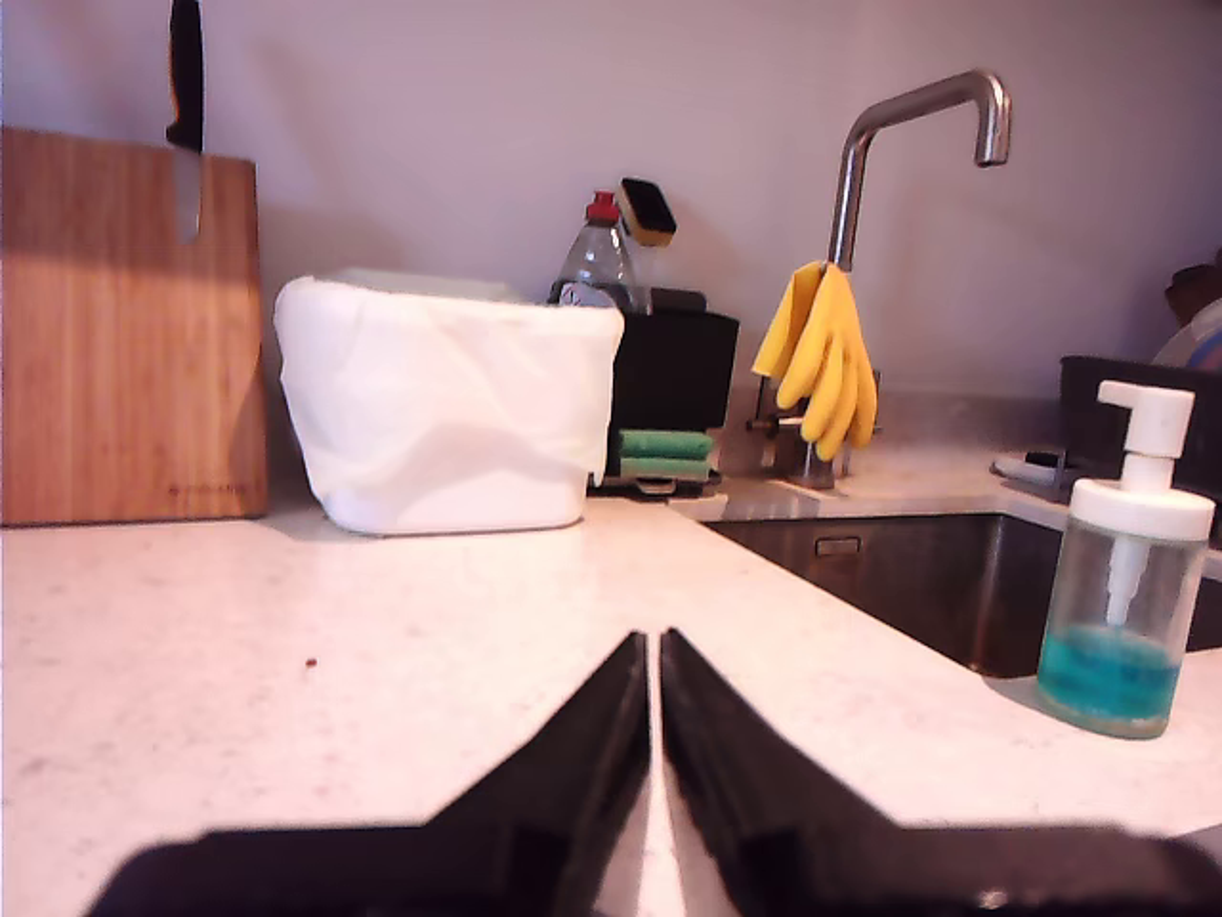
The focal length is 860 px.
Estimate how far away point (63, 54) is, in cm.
67.9
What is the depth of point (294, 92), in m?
0.76
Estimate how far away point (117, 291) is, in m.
0.60
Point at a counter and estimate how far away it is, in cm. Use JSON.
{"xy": [289, 652], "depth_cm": 42.9}
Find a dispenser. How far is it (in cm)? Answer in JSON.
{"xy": [1127, 562], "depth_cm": 40.3}
